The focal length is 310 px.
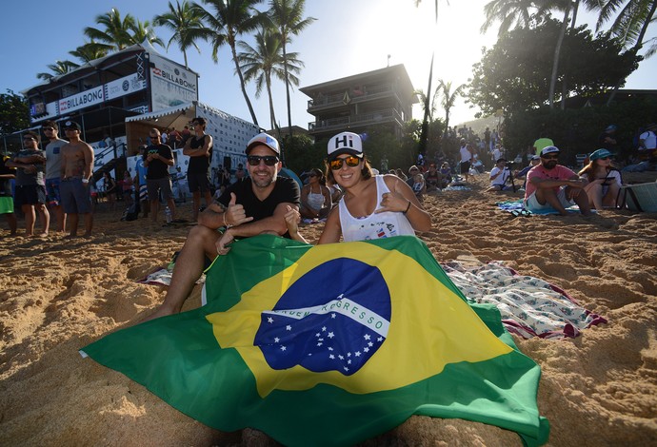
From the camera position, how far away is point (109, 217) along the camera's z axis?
938 cm

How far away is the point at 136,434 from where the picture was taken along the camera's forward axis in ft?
3.87

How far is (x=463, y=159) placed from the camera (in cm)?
1445

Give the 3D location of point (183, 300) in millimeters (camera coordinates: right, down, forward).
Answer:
(-1032, 545, 2176)

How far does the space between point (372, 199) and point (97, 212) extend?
12.5 meters

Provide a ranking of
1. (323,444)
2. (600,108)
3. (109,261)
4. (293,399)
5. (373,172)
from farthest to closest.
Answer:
(600,108), (109,261), (373,172), (293,399), (323,444)

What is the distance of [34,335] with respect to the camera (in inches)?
79.1

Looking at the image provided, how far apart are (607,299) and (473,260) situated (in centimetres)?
123

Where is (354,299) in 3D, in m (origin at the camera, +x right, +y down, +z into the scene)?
(0.14, 0.41, 1.66)

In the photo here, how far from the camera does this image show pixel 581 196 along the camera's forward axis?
5.27 m

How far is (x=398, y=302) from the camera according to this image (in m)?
1.59

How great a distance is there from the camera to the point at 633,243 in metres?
3.42

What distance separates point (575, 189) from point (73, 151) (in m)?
8.51

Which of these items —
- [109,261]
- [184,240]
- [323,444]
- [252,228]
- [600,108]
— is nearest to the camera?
[323,444]

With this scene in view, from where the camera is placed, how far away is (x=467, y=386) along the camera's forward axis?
1.30 metres

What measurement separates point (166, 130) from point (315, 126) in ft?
52.9

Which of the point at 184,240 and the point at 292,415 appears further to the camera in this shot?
the point at 184,240

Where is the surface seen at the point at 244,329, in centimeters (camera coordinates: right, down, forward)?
(-47, 60, 172)

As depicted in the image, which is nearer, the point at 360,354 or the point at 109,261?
the point at 360,354

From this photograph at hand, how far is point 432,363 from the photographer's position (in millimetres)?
1376

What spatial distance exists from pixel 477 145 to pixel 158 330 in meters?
24.4

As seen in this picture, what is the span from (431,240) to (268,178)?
111 inches
